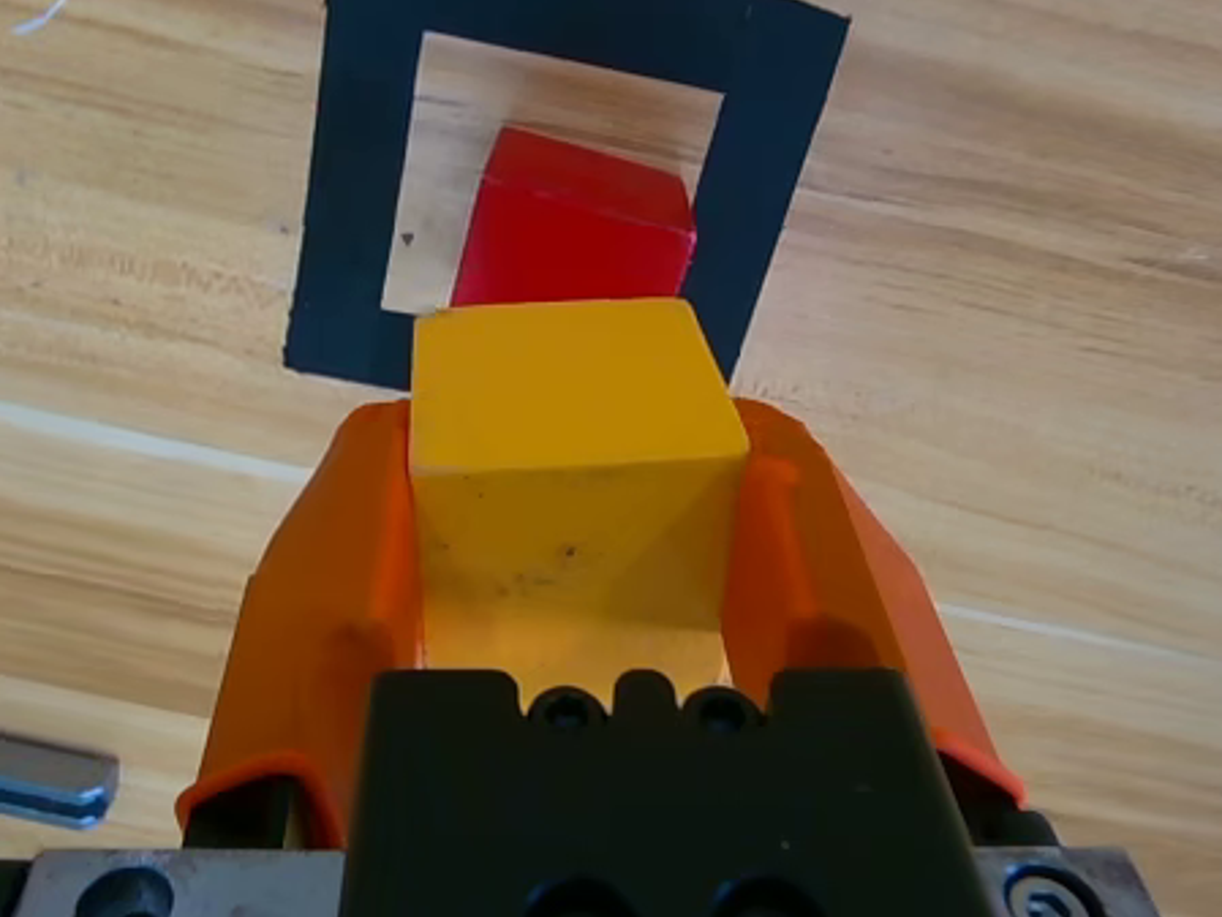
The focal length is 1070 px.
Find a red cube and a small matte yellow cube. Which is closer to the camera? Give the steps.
Red cube: at (572, 221), depth ≈ 18.7 cm
Small matte yellow cube: at (581, 439), depth ≈ 12.9 cm
Comparison: 12.9 < 18.7
Closer to the camera: small matte yellow cube
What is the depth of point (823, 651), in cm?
10.1
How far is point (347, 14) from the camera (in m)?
0.21
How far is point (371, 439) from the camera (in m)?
0.13
